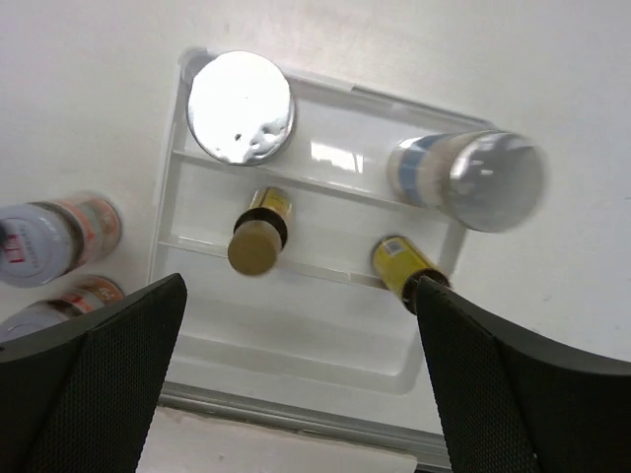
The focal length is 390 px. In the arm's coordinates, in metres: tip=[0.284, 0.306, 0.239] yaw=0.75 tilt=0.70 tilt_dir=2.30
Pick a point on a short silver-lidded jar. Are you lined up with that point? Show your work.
Short silver-lidded jar: pixel (242, 107)
Going straight down, the gripper lands at: (305, 215)
Offset right in the picture ≈ -0.032 m
Offset up in the picture ≈ 0.075 m
Picture right, in the arm's axes = (cos(yaw), sin(yaw)) = (cos(0.75), sin(0.75)) = (0.732, 0.682)
Picture up, in the arm's axes = (-sin(yaw), cos(yaw)) = (-0.682, 0.732)
Move = offset right × picture right + offset up × picture up = -0.032 × (0.732, 0.682) + 0.075 × (-0.682, 0.732) = (-0.075, 0.033) m
Target = tip + move = (0.284, 0.306) + (-0.075, 0.033) = (0.209, 0.339) m
Length of the move = √((-0.075)² + 0.033²) = 0.082 m
Lined up (within 0.02 m)? 0.082 ≥ 0.02, so no
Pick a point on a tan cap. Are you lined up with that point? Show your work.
Tan cap: pixel (254, 245)
Going straight down, the gripper lands at: (305, 215)
Offset right in the picture ≈ -0.026 m
Offset up in the picture ≈ 0.002 m
Picture right, in the arm's axes = (cos(yaw), sin(yaw)) = (cos(0.75), sin(0.75)) = (0.732, 0.682)
Picture up, in the arm's axes = (-sin(yaw), cos(yaw)) = (-0.682, 0.732)
Move = offset right × picture right + offset up × picture up = -0.026 × (0.732, 0.682) + 0.002 × (-0.682, 0.732) = (-0.020, -0.016) m
Target = tip + move = (0.284, 0.306) + (-0.020, -0.016) = (0.264, 0.290) m
Length of the move = √((-0.020)² + (-0.016)²) = 0.026 m
Lined up (within 0.02 m)? 0.026 ≥ 0.02, so no
